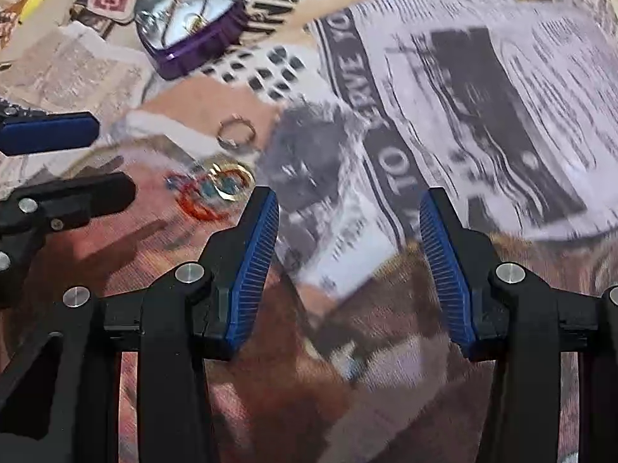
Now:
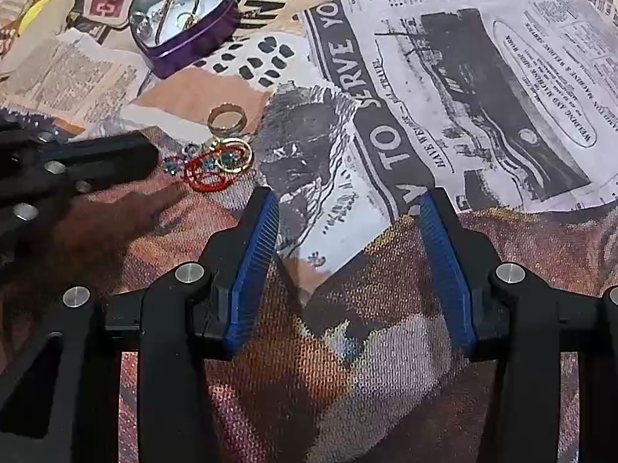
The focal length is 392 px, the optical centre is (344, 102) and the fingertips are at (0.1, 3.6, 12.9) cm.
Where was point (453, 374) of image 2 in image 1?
[452, 387]
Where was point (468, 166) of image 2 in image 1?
[472, 191]
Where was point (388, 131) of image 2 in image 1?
[396, 153]
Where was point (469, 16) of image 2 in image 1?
[478, 35]
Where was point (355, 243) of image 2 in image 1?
[363, 268]
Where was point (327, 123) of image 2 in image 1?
[337, 142]
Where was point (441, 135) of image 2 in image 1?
[447, 159]
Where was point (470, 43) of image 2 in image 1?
[478, 63]
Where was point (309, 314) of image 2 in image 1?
[318, 337]
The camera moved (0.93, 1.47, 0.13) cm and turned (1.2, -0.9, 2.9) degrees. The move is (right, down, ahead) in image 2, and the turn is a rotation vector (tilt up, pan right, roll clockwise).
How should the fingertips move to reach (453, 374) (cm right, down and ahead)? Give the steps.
Match in image 1: (452, 387)
Lens distortion: too large to triangulate
Depth ≈ 13.1 cm
Right of the camera ≈ 4.6 cm
Down from the camera ≈ 11.5 cm
From the fingertips = (right, down, depth) - fingertips = (4.6, 11.5, 13.1) - (0.1, 3.6, 12.9) = (4.5, 7.9, 0.2) cm
Between the fingers? no
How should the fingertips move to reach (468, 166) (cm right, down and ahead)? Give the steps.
Match in image 1: (472, 191)
Lens distortion: too large to triangulate
Depth ≈ 19.3 cm
Right of the camera ≈ 6.4 cm
Down from the camera ≈ 3.3 cm
From the fingertips = (right, down, depth) - fingertips = (6.4, 3.3, 19.3) - (0.1, 3.6, 12.9) = (6.3, -0.3, 6.4) cm
Between the fingers? no
